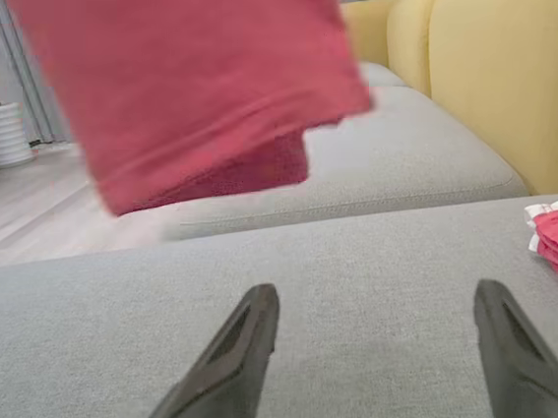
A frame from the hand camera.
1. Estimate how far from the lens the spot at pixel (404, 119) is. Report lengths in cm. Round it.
About 99 cm.
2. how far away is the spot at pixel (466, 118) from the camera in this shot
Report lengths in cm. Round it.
Roughly 108 cm from the viewpoint.
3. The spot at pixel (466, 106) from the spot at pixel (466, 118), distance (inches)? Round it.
Best guess: 1 in.
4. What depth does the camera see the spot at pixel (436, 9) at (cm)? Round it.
Somewhere near 144 cm.
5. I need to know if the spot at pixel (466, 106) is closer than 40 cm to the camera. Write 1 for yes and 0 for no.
0
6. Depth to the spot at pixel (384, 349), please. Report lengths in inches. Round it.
I'd estimate 11 in.
